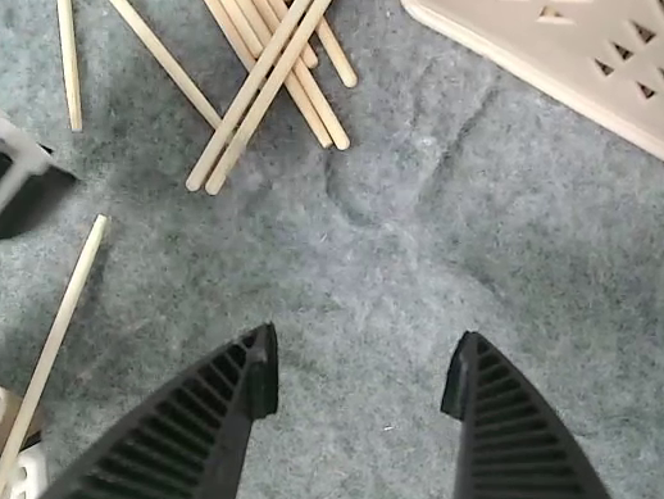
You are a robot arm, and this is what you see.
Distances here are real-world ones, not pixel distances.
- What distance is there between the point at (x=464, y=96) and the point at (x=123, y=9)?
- About 148 mm
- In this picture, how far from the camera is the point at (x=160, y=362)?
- About 241 mm
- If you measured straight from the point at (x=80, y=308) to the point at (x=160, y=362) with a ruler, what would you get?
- About 42 mm
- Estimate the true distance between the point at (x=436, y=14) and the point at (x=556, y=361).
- About 143 mm
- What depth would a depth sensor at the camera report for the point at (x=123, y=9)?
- About 246 mm
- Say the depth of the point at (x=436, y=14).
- About 227 mm
